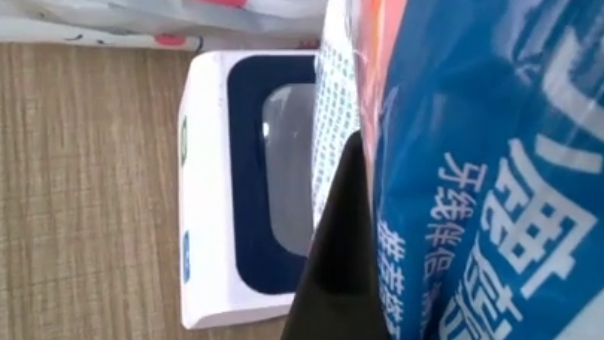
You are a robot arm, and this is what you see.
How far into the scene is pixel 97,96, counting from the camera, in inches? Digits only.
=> 8.6
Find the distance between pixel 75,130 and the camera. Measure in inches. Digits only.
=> 8.3
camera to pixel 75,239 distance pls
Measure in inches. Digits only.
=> 7.8
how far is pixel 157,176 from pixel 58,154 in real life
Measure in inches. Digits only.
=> 1.5
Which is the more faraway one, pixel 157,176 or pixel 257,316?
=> pixel 157,176
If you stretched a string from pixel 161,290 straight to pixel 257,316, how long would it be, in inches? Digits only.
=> 1.8
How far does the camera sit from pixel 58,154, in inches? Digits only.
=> 8.2
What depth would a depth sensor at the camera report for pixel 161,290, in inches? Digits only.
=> 7.9
